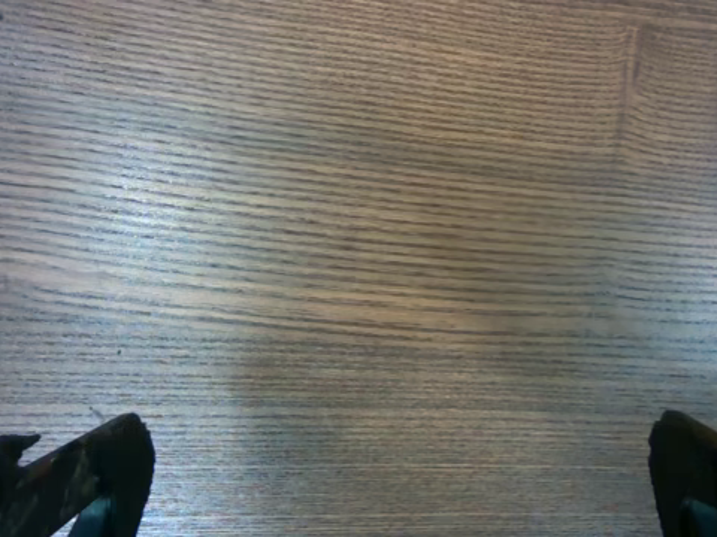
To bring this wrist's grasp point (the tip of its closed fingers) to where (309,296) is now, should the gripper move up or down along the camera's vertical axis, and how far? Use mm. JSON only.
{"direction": "up", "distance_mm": 26}

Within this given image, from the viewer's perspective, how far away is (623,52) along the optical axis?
0.135 meters

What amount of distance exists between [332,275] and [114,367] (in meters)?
0.064

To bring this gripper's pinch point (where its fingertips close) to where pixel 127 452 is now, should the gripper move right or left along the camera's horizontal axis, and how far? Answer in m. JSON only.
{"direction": "left", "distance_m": 0.050}

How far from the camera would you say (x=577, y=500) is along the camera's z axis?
0.465 ft

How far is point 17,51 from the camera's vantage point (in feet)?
0.434

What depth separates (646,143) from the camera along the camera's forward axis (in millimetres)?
137

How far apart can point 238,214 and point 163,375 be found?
4.8 centimetres

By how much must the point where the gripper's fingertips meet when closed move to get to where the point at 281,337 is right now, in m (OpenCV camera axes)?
(-0.029, -0.015, 0.043)

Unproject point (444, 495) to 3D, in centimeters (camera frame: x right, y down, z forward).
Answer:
(2.5, 6.7, 14.1)

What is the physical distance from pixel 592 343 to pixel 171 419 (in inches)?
4.83

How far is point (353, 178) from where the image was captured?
136 mm

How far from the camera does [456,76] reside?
0.443ft

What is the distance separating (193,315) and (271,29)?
81 mm

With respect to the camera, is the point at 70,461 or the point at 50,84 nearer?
the point at 70,461

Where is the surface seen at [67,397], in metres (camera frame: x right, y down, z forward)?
(-0.077, 0.035, 0.137)

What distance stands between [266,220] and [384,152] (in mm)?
37

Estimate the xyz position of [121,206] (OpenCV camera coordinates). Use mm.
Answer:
(-62, -16, 135)

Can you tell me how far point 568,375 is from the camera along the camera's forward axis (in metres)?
0.140

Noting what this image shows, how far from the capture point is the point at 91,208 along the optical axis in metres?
0.135

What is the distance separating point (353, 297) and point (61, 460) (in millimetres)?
77

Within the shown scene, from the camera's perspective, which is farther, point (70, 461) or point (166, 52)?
point (166, 52)

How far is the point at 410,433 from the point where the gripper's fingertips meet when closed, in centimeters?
4.7

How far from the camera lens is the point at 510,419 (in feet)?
0.459

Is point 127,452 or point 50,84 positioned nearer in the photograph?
point 127,452
